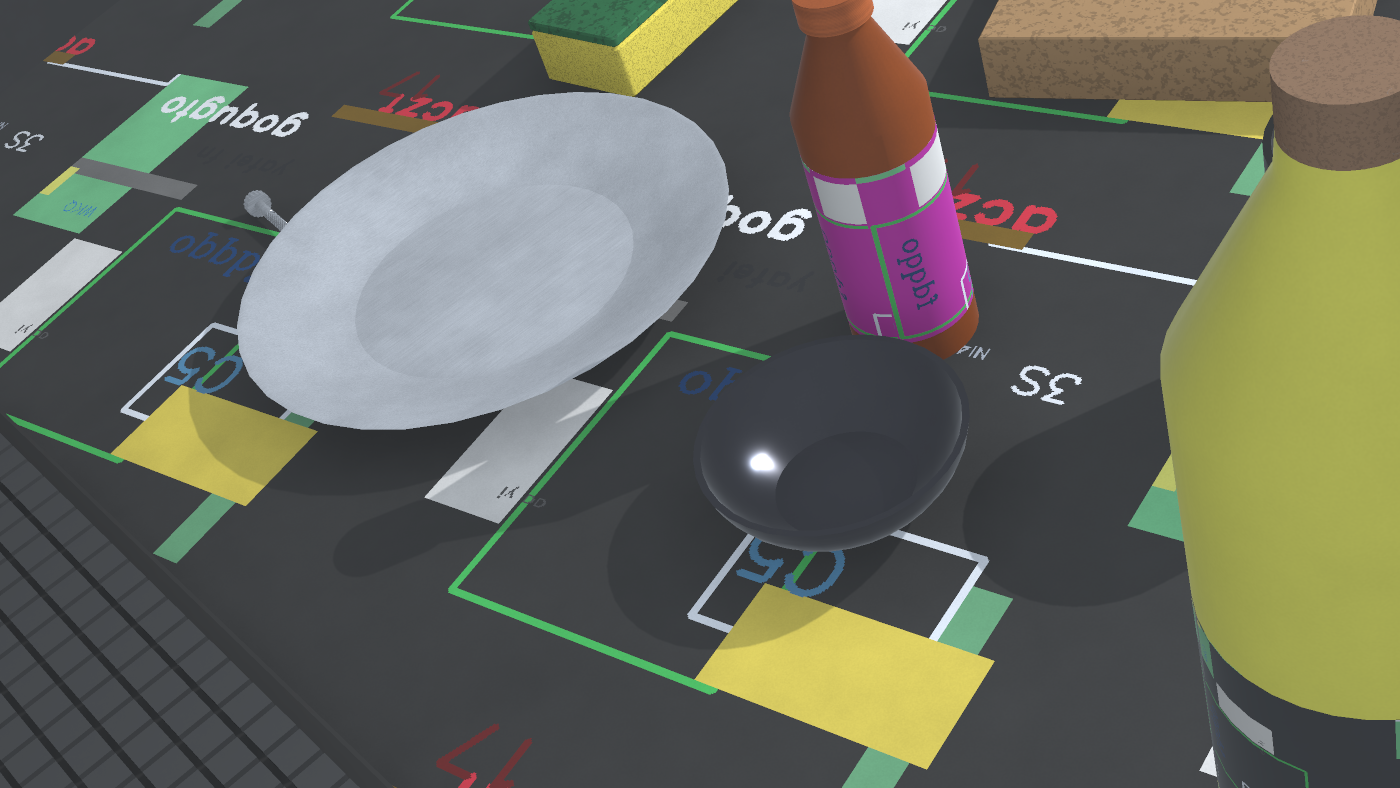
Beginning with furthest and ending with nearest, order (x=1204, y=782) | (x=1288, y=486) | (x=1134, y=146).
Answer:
1. (x=1134, y=146)
2. (x=1204, y=782)
3. (x=1288, y=486)

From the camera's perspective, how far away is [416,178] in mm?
986

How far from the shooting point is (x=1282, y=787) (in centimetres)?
46.4

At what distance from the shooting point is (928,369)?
0.74m

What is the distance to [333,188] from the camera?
0.98 metres

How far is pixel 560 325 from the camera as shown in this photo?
873 mm

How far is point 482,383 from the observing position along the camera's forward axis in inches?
33.49

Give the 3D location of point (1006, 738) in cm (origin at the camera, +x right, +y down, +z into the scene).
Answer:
(10.8, 12.1, 63.8)

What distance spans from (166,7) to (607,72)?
1.374 ft

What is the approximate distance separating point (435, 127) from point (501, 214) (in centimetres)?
7.9

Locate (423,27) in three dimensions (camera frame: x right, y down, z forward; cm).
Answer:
(-17.3, -22.9, 113.9)

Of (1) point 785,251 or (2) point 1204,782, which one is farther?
(1) point 785,251

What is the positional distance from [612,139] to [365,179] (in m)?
0.14

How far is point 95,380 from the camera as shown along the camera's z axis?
37.55 inches

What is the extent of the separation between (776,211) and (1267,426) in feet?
1.74

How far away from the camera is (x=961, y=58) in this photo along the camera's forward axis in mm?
953

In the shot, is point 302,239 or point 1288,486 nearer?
point 1288,486
